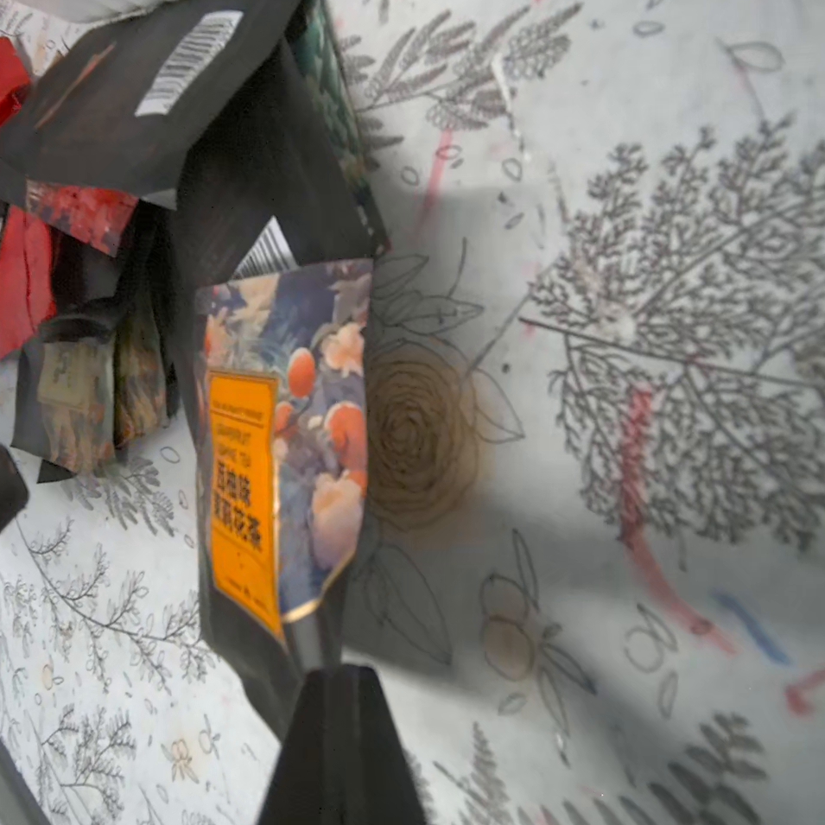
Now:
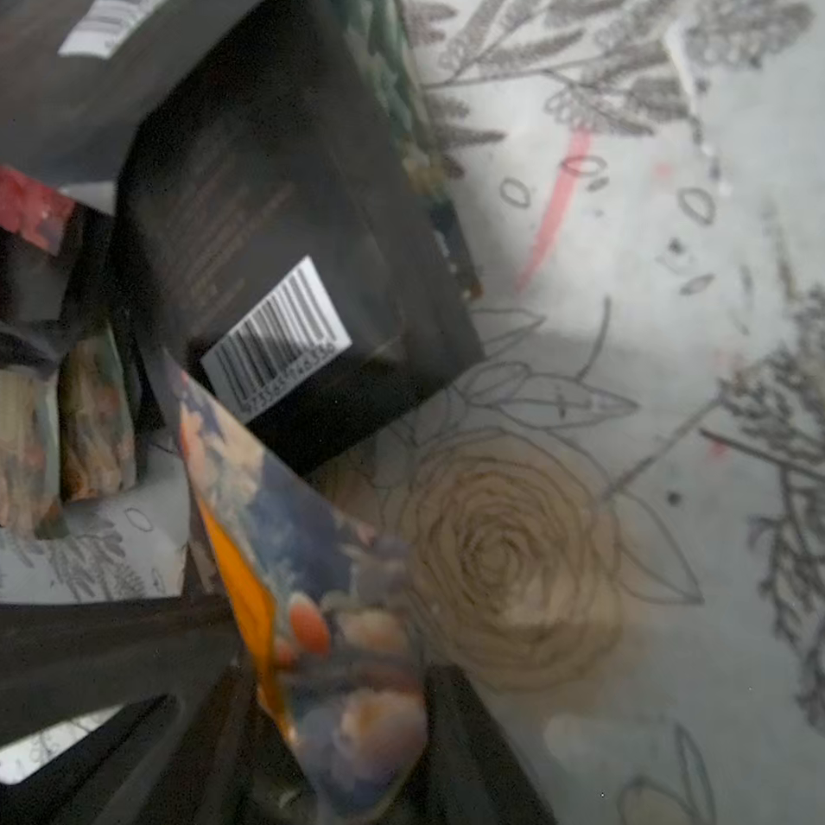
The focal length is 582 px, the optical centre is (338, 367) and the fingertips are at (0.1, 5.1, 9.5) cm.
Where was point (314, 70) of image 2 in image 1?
[277, 105]
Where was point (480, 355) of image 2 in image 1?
[390, 289]
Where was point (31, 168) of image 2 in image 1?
[120, 186]
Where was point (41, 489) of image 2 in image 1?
[100, 436]
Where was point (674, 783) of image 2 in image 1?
[513, 572]
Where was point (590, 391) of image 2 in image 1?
[456, 303]
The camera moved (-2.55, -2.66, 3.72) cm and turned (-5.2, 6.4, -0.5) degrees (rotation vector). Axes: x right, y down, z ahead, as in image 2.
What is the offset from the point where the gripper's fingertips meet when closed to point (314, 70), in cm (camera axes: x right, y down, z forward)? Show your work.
In image 1: (277, 105)
Lens distortion: small
Corrected for the turn = (277, 105) rotated by (5.2, -6.4, 0.5) degrees = (208, 32)
Disparity in x = 208 − 314 = -106 px
Pixels from centre = 208 − 338 = -130 px
Depth = (focal length × move right − pixels from centre × move ahead) / disparity = (582 × (-2.55) − (-130) × 3.72) / (-106) = (-1484.1 − (-483.6)) / (-106) = -1000.5 / (-106) = 9.4 cm
Right of the camera ≈ -0.4 cm
Down from the camera ≈ -4.5 cm
From the fingertips = (right, down, depth) − fingertips = (-0.4, -4.5, 9.4) − (0.1, 5.1, 9.5) = (-0.5, -9.6, -0.1) cm
Between the fingers? no
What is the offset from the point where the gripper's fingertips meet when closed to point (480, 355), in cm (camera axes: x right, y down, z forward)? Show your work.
In image 1: (390, 289)
Lens distortion: small
Corrected for the turn = (390, 289) rotated by (5.2, -6.4, 0.5) degrees = (326, 235)
Disparity in x = 326 − 480 = -154 px
Pixels from centre = 326 − 338 = -12 px
Depth = (focal length × move right − pixels from centre × move ahead) / disparity = (582 × (-2.55) − (-12) × 3.72) / (-154) = (-1484.1 − (-44.64)) / (-154) = -1439.46 / (-154) = 9.3 cm
Right of the camera = (x − centre x) × depth / focal length = (480 − 338) × 9.3 / 582 = 2.3 cm
Down from the camera = (y − centre y) × depth / focal length = (355 − 367) × 9.3 / 582 = -0.2 cm
From the fingertips = (right, down, depth) − fingertips = (2.3, -0.2, 9.3) − (0.1, 5.1, 9.5) = (2.2, -5.3, -0.2) cm
Between the fingers? no
